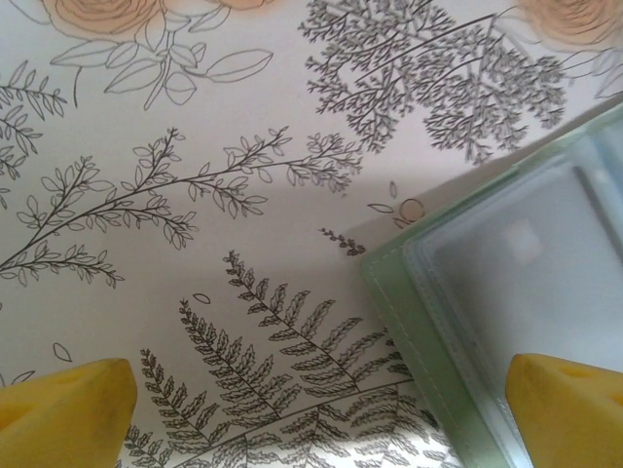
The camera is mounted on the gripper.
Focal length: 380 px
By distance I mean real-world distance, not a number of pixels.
Distance (the spot at pixel x=356, y=238, the spot at pixel x=434, y=197): 3 cm.
depth to the spot at pixel x=139, y=241: 11 cm.
range to the spot at pixel x=434, y=197: 12 cm.
the spot at pixel x=581, y=245 z-depth: 11 cm.
farther target (the spot at pixel x=356, y=238, the spot at pixel x=535, y=379): The spot at pixel x=356, y=238.
